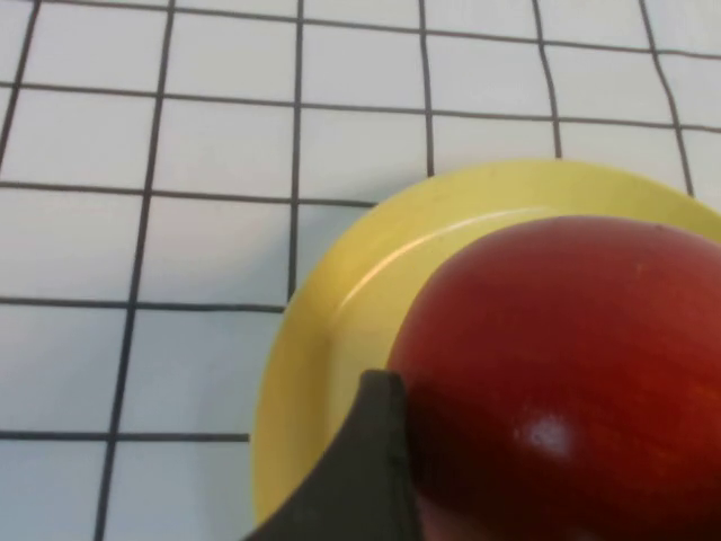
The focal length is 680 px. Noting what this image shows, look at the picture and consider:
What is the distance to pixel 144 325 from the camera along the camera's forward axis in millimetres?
214

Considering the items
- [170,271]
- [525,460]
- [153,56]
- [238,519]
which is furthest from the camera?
[153,56]

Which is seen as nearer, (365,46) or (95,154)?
(95,154)

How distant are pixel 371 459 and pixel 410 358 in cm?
2.4

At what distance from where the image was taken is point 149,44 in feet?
0.864

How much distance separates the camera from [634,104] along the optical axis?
27.2cm

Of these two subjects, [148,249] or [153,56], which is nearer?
[148,249]

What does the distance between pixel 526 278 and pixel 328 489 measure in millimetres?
40

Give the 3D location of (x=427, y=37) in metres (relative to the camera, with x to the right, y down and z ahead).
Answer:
(0.029, -0.099, 0.281)

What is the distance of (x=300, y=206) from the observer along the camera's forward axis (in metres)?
0.239

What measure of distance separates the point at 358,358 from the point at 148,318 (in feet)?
0.222

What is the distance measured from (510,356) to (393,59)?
207mm

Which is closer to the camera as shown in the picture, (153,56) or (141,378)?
(141,378)

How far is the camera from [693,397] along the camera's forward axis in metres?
0.082

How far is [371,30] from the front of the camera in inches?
10.94

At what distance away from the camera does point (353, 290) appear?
22.0 cm

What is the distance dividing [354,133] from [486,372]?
177mm

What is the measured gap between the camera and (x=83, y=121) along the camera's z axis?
0.245 meters

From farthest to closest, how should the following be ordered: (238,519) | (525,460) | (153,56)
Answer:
(153,56)
(238,519)
(525,460)

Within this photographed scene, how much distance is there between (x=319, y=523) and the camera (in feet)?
0.240

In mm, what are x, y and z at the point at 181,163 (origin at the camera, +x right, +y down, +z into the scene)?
(-62, -41, 241)

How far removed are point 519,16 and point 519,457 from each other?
9.74 inches

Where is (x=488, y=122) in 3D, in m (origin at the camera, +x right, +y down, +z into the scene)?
(0.051, -0.061, 0.264)
